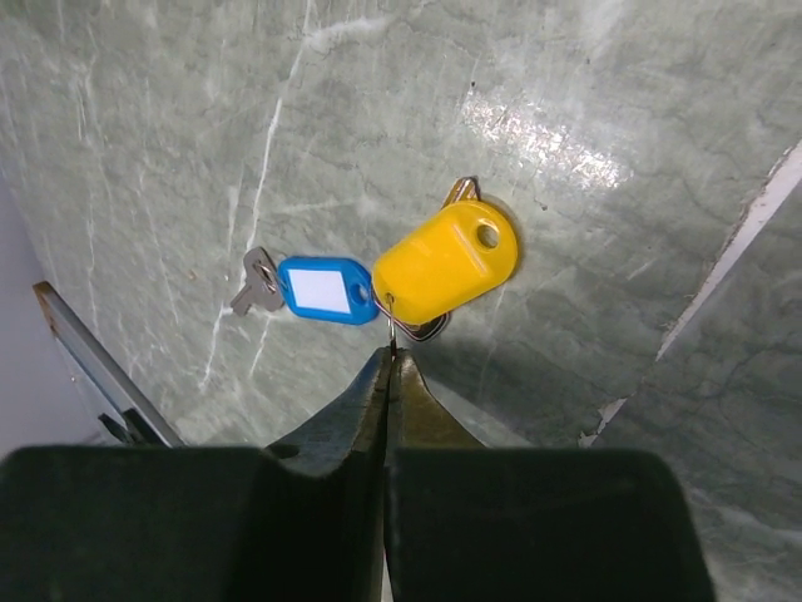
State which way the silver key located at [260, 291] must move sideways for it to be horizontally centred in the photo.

right

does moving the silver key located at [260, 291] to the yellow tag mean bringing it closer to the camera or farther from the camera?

closer

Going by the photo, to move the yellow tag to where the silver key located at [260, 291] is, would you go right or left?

left

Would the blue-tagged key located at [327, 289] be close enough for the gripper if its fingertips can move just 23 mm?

No

